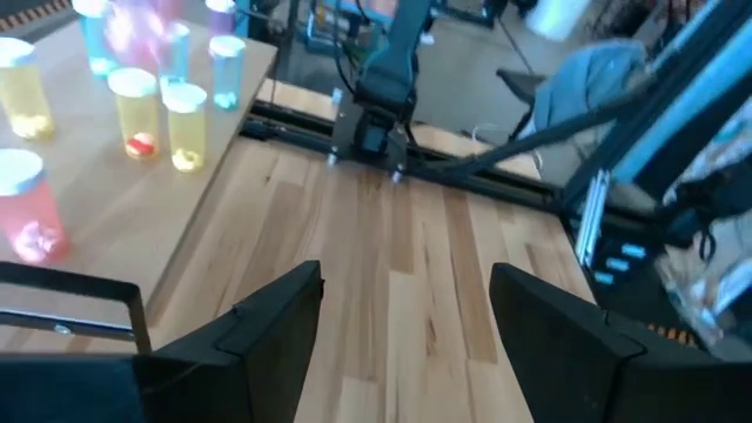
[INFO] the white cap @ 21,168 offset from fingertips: left: 18.2 centimetres, up: 1.4 centimetres, forward: 8.1 centimetres
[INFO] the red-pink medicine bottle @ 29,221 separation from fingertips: 21.4 centimetres
